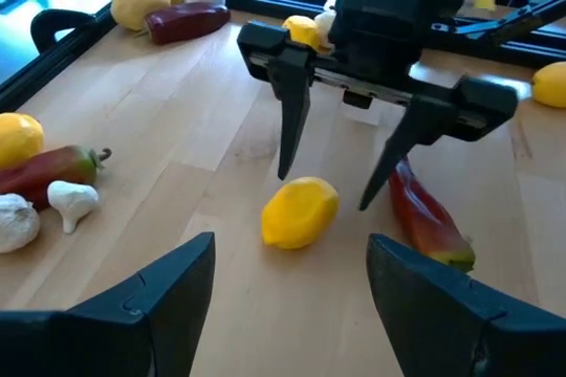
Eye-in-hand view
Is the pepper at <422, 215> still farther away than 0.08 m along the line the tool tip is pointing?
Yes
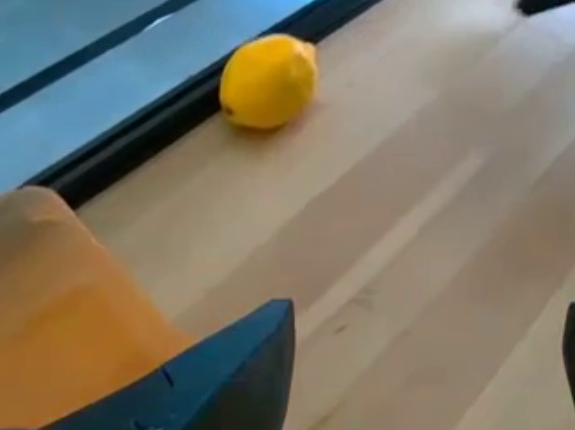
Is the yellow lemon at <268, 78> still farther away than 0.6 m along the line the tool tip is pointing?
No
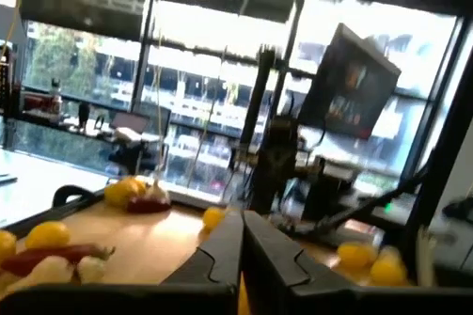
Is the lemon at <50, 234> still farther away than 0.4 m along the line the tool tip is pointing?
No
